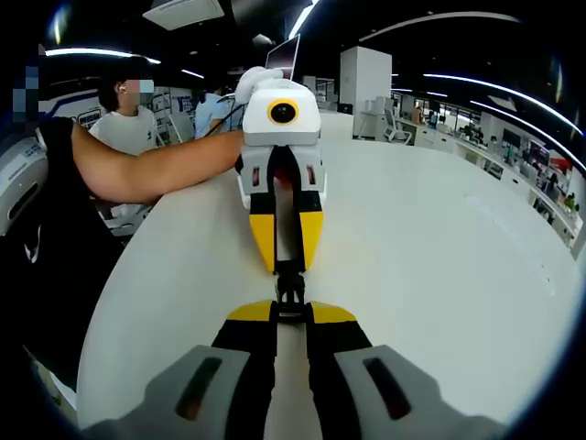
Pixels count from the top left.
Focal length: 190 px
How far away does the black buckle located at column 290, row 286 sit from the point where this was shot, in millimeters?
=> about 137 millimeters
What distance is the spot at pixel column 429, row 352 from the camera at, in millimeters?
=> about 84 millimeters
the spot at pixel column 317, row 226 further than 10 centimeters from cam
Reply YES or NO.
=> YES
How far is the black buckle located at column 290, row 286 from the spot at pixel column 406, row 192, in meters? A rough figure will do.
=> about 0.26 meters
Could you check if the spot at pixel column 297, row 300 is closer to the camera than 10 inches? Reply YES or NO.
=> YES
